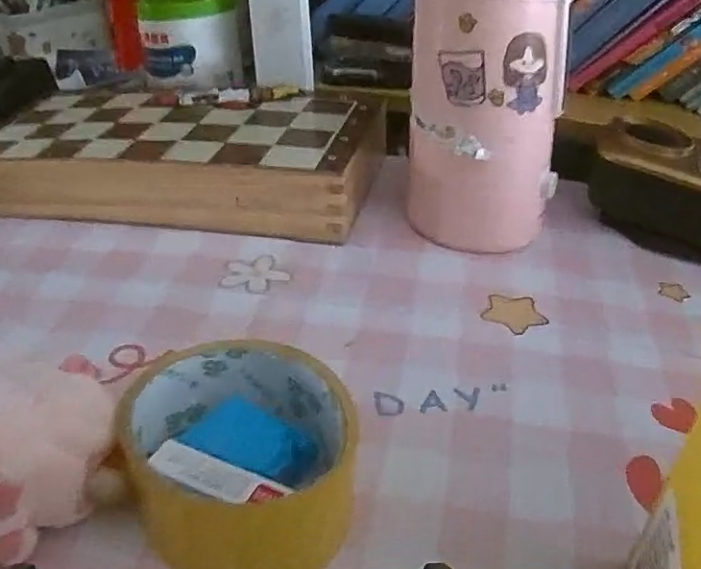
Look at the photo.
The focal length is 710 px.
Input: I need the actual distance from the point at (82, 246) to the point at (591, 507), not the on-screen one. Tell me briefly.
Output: About 32.5 cm.
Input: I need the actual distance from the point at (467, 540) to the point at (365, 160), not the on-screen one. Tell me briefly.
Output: About 26.8 cm.
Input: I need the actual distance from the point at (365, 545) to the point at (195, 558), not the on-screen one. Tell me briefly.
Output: About 6.2 cm.
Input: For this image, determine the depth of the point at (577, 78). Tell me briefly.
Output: It's roughly 55.8 cm from the lens.
